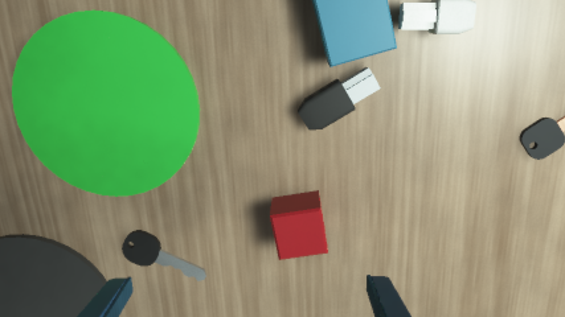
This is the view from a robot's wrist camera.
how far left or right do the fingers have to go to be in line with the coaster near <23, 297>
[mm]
left: 149 mm

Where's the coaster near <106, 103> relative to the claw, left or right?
left

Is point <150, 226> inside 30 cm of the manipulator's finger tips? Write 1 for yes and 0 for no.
1

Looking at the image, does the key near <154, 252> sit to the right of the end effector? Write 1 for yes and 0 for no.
0

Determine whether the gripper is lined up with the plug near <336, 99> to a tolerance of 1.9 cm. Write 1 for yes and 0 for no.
0

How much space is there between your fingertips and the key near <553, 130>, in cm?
about 18.9 cm

